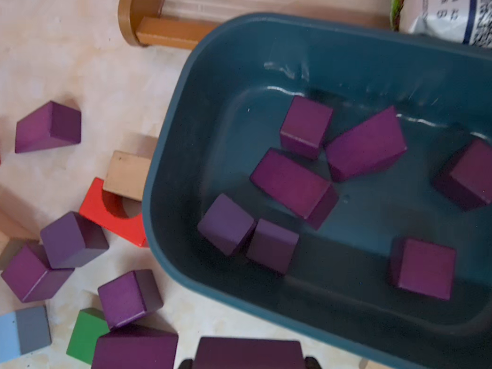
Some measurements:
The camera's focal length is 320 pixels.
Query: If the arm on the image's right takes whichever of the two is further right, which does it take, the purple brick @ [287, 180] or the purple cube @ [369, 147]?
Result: The purple cube
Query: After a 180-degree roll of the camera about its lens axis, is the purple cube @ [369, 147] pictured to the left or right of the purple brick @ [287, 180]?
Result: Left
